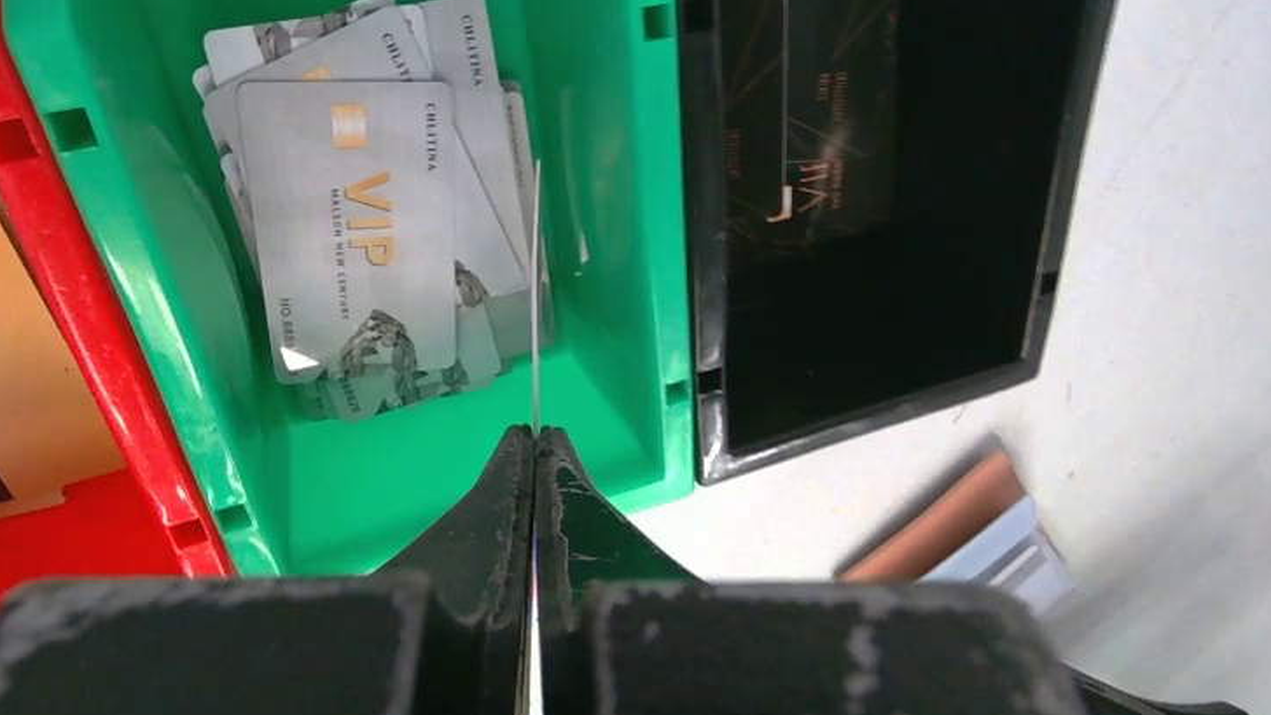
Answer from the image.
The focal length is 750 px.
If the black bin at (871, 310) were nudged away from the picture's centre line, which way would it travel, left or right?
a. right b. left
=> a. right
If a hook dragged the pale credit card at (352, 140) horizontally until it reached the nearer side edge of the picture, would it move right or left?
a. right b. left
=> b. left
